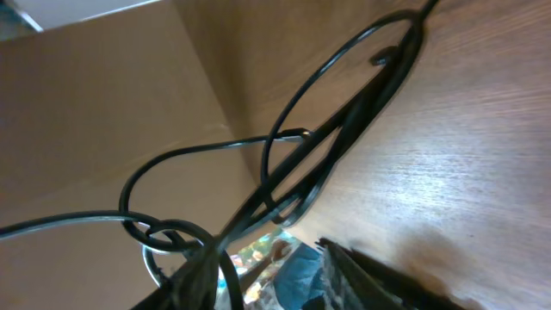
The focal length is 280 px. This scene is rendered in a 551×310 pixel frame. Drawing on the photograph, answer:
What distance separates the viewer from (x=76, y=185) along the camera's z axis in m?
0.747

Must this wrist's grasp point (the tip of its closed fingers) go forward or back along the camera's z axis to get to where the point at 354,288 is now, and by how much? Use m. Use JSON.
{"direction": "back", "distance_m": 0.031}

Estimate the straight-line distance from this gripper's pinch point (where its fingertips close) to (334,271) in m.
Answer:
0.024

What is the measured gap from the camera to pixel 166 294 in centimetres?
6.0

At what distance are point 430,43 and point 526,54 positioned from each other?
66 mm

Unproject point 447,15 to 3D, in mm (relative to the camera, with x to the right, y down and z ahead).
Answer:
(130, -103, 206)

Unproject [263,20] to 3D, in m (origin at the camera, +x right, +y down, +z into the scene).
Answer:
(-0.016, -0.214, 0.446)

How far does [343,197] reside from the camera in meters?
0.467

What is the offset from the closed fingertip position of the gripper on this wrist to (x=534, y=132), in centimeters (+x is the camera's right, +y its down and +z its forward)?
(18.0, -5.0, 9.6)

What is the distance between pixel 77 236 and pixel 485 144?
2.876 ft

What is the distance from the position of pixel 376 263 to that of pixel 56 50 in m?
0.915

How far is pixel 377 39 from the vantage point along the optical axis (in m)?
0.269

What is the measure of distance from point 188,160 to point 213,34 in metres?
0.382

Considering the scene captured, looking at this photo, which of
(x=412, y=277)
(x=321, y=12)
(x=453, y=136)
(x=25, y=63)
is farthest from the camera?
(x=25, y=63)

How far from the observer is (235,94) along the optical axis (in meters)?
0.731

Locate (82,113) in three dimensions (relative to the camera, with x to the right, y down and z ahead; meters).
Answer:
(-0.519, -0.111, 0.754)

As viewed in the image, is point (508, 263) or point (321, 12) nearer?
point (508, 263)

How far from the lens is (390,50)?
0.262 metres

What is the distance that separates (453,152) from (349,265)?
23.0 centimetres

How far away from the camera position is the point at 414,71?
0.250m

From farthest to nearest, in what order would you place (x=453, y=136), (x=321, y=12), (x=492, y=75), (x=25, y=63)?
(x=25, y=63)
(x=321, y=12)
(x=453, y=136)
(x=492, y=75)

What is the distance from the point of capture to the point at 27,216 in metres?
0.705

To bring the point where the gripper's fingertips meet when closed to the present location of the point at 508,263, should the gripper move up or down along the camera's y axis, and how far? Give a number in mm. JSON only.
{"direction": "down", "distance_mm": 65}

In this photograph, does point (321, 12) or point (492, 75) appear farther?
point (321, 12)

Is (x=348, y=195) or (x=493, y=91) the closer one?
(x=493, y=91)

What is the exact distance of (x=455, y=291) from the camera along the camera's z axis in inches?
12.90

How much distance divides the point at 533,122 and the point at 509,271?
5.92 inches
